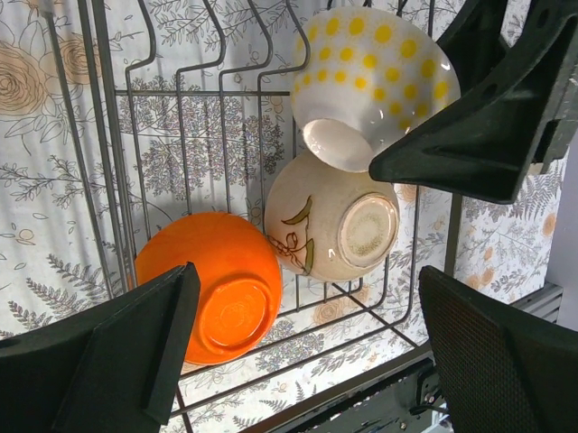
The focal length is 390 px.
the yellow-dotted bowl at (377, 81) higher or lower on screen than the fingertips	higher
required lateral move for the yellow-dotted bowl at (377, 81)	right
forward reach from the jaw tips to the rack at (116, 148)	4.8 inches
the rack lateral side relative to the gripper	left
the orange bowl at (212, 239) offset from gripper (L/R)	left 2.5 inches
